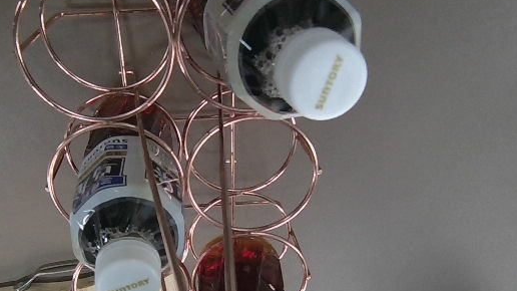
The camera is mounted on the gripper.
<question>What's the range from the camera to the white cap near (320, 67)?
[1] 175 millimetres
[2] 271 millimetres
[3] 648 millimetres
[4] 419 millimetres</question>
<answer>[1] 175 millimetres</answer>
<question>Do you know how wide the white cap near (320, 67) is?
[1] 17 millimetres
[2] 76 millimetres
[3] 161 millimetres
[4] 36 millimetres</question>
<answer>[4] 36 millimetres</answer>
